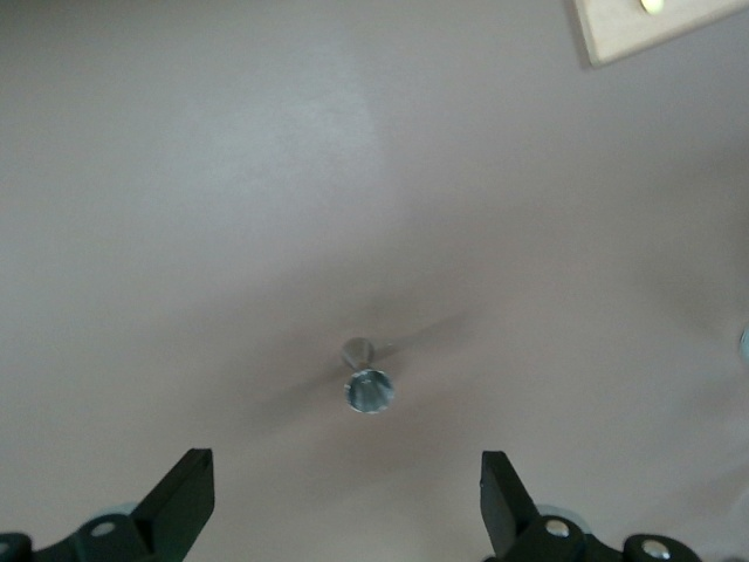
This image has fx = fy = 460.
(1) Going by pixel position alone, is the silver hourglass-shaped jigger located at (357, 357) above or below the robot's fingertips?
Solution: above
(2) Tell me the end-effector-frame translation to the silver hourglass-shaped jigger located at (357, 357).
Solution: 0.7 inches left, 2.5 inches down, 15.8 inches forward
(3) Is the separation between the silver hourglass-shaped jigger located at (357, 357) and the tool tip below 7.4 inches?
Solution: nope
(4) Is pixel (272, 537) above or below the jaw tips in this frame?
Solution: below
